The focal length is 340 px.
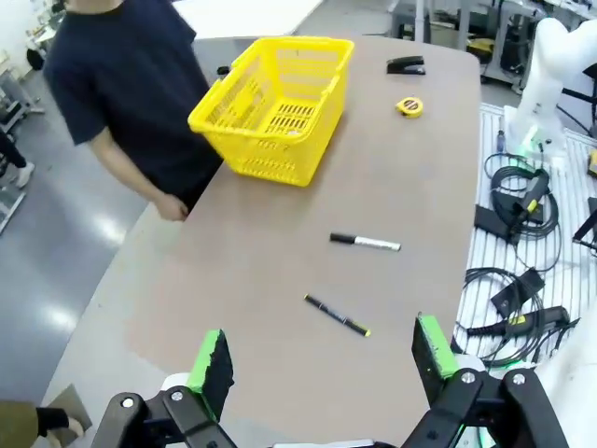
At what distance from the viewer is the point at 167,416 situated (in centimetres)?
8.7

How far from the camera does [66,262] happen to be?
192.8 cm

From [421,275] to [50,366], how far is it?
6.905ft

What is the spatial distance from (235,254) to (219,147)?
0.224m

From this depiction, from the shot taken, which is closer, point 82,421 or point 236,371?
point 236,371

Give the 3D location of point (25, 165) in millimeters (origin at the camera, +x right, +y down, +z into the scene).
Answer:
(-2727, -615, 2573)

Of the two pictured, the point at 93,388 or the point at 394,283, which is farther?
the point at 93,388

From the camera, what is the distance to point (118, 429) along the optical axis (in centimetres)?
7.4

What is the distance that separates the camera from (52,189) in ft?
7.790

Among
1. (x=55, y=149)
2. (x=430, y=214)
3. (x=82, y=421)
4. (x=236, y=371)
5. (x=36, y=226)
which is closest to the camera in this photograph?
(x=236, y=371)

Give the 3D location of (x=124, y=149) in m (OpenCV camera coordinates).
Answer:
(-0.478, -0.213, 0.836)

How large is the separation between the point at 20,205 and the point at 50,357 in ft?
5.416

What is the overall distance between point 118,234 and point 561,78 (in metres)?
2.322

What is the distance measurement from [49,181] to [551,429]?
3332 millimetres

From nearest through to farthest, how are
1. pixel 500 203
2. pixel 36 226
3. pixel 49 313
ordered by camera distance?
pixel 500 203
pixel 49 313
pixel 36 226

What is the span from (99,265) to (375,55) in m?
1.913

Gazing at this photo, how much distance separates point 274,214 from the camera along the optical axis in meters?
0.711

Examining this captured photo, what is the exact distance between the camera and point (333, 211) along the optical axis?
692 mm

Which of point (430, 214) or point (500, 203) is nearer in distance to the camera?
point (430, 214)

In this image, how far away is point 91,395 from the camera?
1.401 m

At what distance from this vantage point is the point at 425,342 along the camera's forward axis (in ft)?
0.376

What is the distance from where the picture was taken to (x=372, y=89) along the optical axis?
2.897 ft

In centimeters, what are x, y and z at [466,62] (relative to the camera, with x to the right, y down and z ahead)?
(55.1, -53.5, 91.0)
